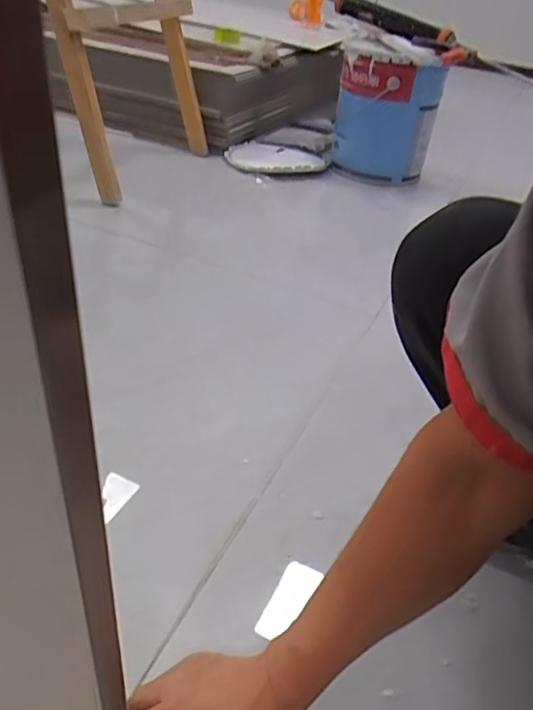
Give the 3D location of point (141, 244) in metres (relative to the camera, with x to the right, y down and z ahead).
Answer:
(-0.301, -0.265, 1.362)

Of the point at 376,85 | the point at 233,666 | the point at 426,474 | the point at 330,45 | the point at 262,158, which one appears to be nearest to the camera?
the point at 426,474

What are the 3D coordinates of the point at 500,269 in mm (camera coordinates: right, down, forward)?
(127, -46, 307)

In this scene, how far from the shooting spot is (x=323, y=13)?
2.29 metres

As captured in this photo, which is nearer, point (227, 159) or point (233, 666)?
point (233, 666)

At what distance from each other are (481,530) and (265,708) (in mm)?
203

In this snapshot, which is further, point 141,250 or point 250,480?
point 141,250

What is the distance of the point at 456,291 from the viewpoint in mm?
358

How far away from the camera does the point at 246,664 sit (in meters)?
0.43

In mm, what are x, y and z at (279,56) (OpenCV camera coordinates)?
(45, -1032, 1956)

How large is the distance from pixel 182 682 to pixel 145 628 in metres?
0.14

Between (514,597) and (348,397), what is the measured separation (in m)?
0.34

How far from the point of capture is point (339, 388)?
0.87 metres

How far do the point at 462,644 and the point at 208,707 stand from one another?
278 mm

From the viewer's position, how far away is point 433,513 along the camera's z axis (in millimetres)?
372

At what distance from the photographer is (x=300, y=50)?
2.12 metres

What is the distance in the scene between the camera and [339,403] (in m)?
0.84

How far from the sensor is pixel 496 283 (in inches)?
12.10

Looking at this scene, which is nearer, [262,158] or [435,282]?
[435,282]

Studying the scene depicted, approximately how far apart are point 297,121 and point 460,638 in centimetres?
200.9

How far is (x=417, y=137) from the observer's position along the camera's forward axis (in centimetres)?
164.4

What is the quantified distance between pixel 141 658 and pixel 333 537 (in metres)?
0.23

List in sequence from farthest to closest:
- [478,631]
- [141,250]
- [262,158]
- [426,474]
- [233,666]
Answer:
[262,158], [141,250], [478,631], [233,666], [426,474]
